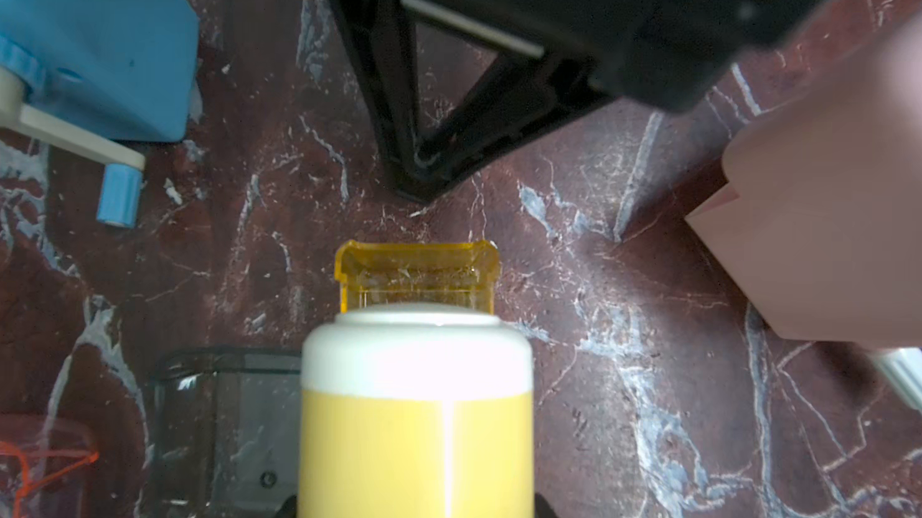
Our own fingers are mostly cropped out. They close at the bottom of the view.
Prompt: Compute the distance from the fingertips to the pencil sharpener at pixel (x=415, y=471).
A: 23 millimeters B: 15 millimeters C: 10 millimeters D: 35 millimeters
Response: D

